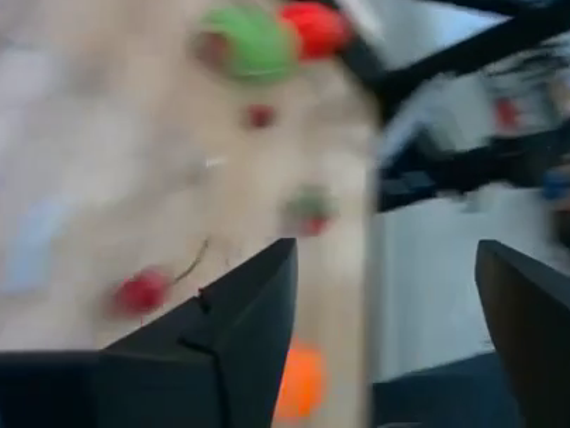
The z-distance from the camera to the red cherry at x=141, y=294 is 25.3 cm.
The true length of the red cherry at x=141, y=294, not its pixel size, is 3.2 cm.
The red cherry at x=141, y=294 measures 2.2 cm across.
